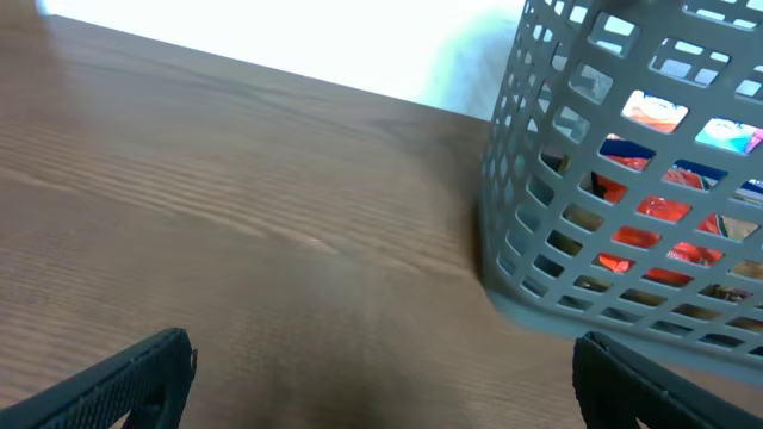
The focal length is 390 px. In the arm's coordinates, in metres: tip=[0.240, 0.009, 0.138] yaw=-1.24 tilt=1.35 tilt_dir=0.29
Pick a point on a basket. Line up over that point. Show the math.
Basket: at (621, 198)
Going straight down, the gripper lands: below the picture
Gap right in the picture: about 0.130 m
Gap up in the picture: about 0.111 m
Picture right, in the arm's axes = (cos(yaw), sin(yaw)) = (cos(-1.24), sin(-1.24)) = (0.325, -0.946)
Picture up, in the arm's axes = (-sin(yaw), cos(yaw)) = (0.946, 0.325)
Move = gap right * picture right + gap up * picture up = 0.130 * (0.325, -0.946) + 0.111 * (0.946, 0.325) = (0.147, -0.087) m
Target = tip + move = (0.240, 0.009) + (0.147, -0.087) = (0.387, -0.078) m
Length of the move = sqrt(0.147^2 + (-0.087)^2) = 0.171 m
Lined up already (within 0.02 m)? 0.171 >= 0.02, so no
